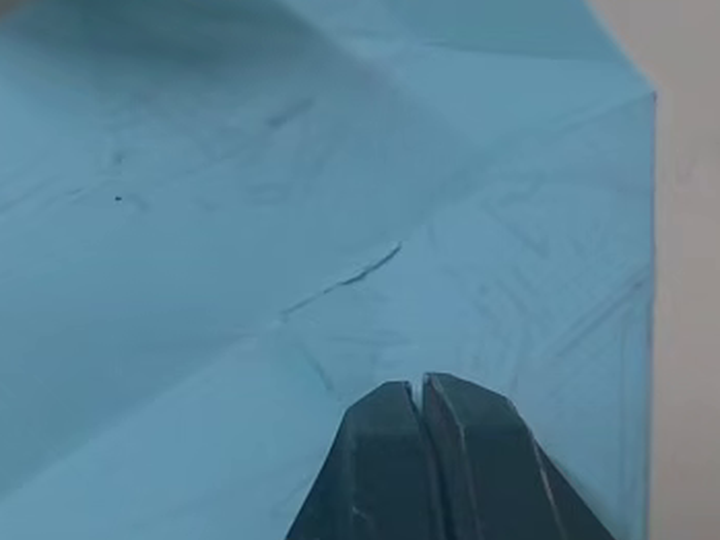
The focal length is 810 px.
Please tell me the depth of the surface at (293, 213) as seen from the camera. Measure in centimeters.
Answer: 12.3
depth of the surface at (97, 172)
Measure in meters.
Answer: 0.130
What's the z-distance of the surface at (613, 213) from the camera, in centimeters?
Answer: 11.6
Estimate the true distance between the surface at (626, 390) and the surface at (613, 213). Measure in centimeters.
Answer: 2.7
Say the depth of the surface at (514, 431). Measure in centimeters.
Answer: 7.5
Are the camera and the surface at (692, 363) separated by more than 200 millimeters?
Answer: No
